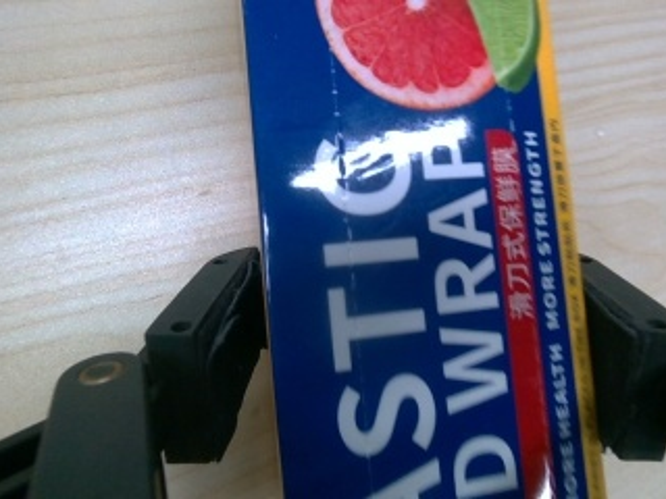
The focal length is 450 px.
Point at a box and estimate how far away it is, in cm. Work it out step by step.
Position in the image: (431, 352)
Opposite edges: (265, 261), (572, 236)
Size in pixels = √((572 - 265)² + (261 - 236)²) = 308 px
True size ≈ 5.4 cm
Distance = focal length × true size / size in pixels = 450 × 5.4 / 308 = 7.9 cm
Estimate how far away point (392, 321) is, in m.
0.074
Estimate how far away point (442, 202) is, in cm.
7.7
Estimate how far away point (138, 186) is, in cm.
10.8
